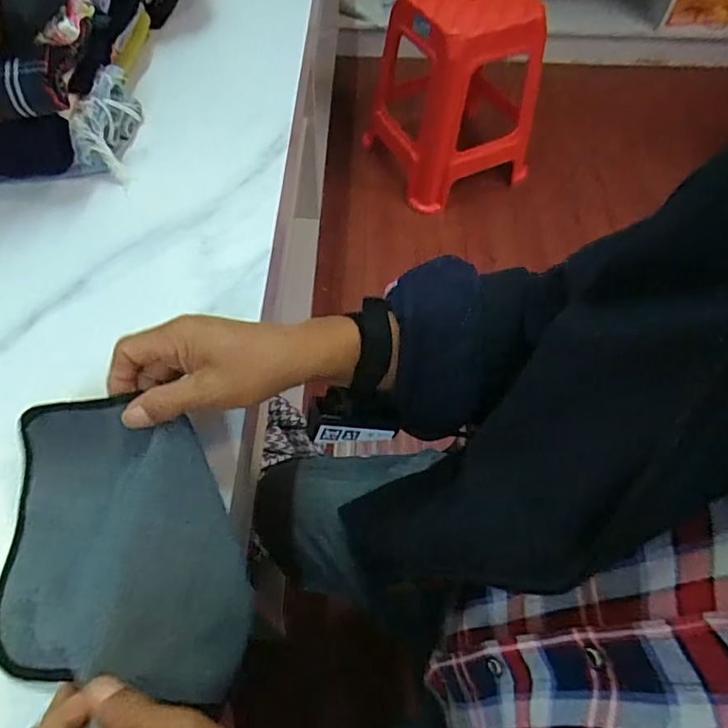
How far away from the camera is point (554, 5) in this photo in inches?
80.24

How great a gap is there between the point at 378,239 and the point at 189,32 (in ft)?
3.17

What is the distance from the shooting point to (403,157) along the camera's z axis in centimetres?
167.5

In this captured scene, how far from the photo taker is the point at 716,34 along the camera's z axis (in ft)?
6.60

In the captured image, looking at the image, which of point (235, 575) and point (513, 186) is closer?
point (235, 575)

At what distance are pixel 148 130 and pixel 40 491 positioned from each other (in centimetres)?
46.6

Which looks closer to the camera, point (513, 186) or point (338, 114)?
point (338, 114)

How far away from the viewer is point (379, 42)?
7.134 feet

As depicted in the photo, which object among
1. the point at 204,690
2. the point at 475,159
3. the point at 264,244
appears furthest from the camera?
the point at 475,159

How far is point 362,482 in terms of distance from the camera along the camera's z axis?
65.7 cm

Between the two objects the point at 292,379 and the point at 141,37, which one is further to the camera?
the point at 141,37

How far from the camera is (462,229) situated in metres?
1.78

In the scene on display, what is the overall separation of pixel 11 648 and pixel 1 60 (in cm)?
50.8

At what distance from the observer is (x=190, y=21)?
31.52 inches

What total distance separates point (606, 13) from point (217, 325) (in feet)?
7.59

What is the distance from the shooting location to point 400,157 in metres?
1.68

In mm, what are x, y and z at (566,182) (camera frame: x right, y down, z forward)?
(705, -634, 1868)

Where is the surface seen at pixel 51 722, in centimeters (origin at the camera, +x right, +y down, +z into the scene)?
(-16.6, 19.0, 28.7)

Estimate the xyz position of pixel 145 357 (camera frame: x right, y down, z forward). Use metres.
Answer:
(-0.150, -0.005, 0.361)

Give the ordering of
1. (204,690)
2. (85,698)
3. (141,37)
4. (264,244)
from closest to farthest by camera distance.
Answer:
(85,698), (204,690), (264,244), (141,37)

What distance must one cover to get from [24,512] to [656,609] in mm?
407

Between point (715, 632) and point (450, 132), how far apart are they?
57.81 inches

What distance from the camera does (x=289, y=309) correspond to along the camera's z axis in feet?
5.67
